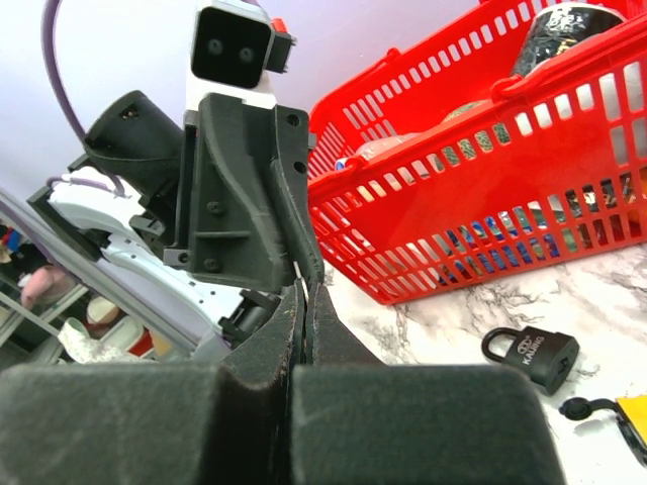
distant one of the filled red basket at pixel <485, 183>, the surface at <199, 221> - the filled red basket at pixel <485, 183>
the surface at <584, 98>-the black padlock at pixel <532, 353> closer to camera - the surface at <584, 98>
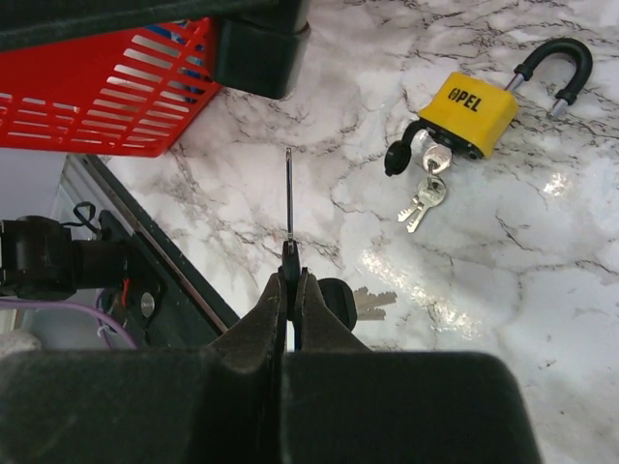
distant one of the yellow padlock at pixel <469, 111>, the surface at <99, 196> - the surface at <99, 196>
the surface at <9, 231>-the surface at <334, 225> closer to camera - the surface at <334, 225>
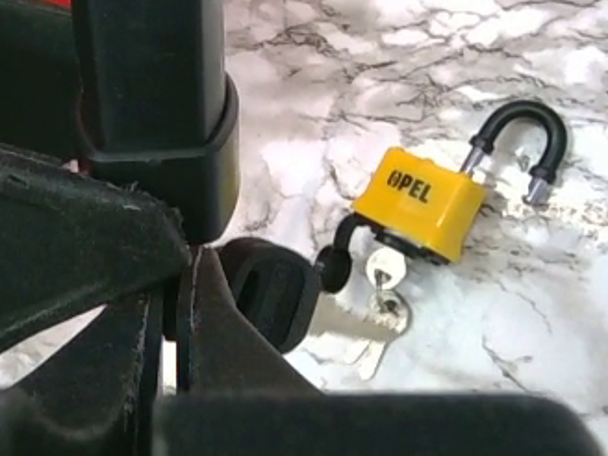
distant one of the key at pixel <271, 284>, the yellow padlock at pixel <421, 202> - the yellow padlock
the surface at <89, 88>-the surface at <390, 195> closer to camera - the surface at <89, 88>
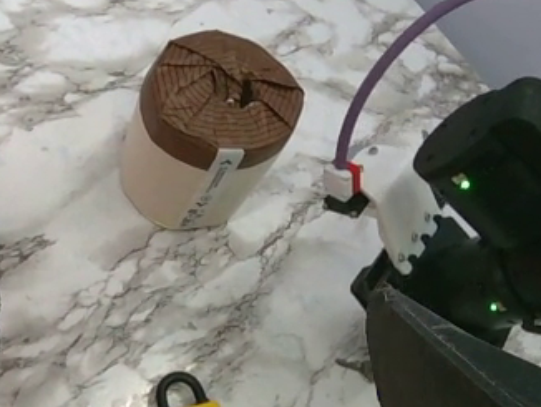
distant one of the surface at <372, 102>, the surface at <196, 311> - the surface at <372, 102>
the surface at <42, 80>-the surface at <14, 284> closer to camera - the surface at <14, 284>
